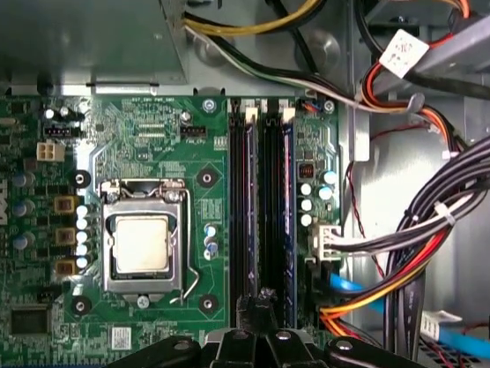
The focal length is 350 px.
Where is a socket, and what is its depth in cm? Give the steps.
Position in the image: (143, 285)
Edges: (144, 179), (148, 295)
Span in pixels = √((148 - 144)² + (295 - 179)²) = 116 px
Physical span ≈ 6.8 cm
Distance from the camera = focal length · physical span / span in pixels = 350 · 6.8 / 116 = 20.5 cm
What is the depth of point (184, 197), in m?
0.206
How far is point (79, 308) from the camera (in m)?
0.204
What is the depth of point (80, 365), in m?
0.203
